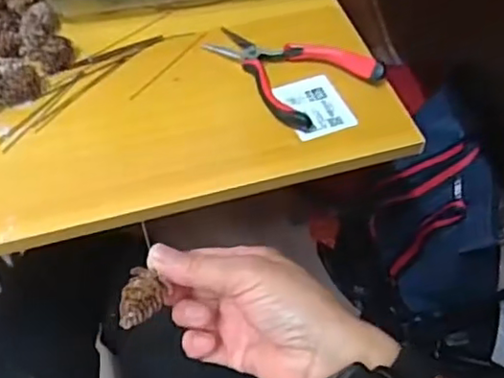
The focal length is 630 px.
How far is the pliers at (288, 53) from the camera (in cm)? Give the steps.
Edges: (201, 46), (383, 79)
Physical size parallel to the image plane ≈ 15.1 cm
Apparent size = √((383 - 201)² + (79 - 46)²) = 185 px
Distance = focal length × physical size / apparent size = 630 × 15.1 / 185 = 51.4 cm
